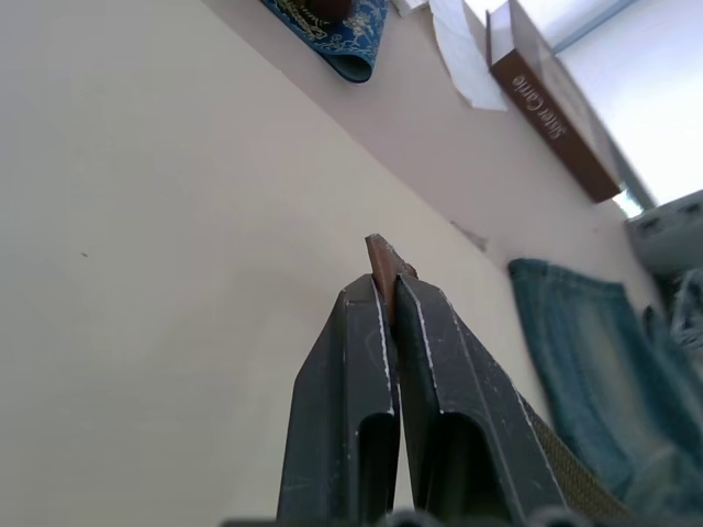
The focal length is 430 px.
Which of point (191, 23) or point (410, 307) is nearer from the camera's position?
point (410, 307)

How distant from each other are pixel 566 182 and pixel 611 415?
0.31m

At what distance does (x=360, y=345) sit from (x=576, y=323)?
36.6cm

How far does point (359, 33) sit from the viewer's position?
0.28 meters

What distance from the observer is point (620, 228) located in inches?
24.95

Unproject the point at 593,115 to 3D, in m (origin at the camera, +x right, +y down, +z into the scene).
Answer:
(0.386, -0.220, 0.666)

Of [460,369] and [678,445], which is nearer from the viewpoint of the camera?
[460,369]

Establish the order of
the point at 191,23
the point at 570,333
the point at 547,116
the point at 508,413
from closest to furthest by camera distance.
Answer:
1. the point at 508,413
2. the point at 191,23
3. the point at 570,333
4. the point at 547,116

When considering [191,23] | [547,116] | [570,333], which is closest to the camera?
[191,23]

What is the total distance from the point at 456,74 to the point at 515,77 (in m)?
0.10

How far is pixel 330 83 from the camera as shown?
277 mm

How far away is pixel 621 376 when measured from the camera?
1.279 ft

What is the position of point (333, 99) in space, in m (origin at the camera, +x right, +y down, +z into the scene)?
(-0.008, -0.099, 0.272)

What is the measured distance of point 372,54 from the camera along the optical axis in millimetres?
279

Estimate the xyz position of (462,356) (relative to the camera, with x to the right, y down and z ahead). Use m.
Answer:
(0.018, 0.016, 0.068)

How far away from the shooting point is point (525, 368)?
29.1 centimetres

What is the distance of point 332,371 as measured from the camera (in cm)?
6.7

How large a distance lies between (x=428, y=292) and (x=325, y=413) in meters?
0.03

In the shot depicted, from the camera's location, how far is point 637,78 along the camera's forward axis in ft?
2.41

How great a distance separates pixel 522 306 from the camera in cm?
31.7

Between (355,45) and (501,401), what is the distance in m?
0.26

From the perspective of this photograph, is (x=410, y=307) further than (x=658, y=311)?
No
